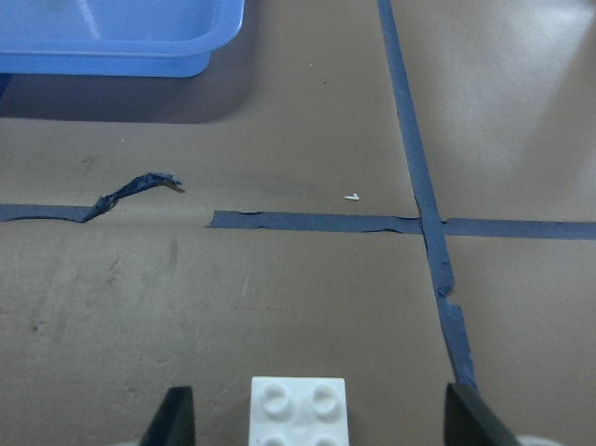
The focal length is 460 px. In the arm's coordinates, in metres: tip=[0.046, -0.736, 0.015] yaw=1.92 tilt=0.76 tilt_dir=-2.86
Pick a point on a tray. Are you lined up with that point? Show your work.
Tray: pixel (11, 48)
Where the gripper would land if lowered straight down: (316, 400)
Gap right in the picture ≈ -0.151 m
Gap up in the picture ≈ 0.172 m
Picture right, in the arm's axes = (cos(yaw), sin(yaw)) = (cos(1.92), sin(1.92)) = (-0.342, 0.940)
Picture up, in the arm's axes = (-sin(yaw), cos(yaw)) = (-0.940, -0.342)
Move = gap right · picture right + gap up · picture up = -0.151 · (-0.342, 0.940) + 0.172 · (-0.940, -0.342) = (-0.110, -0.201) m
New position = tip + move = (0.046, -0.736) + (-0.110, -0.201) = (-0.064, -0.937) m
Length of the move = √((-0.110)² + (-0.201)²) = 0.229 m
Lined up (within 0.02 m)? 0.229 ≥ 0.02, so no
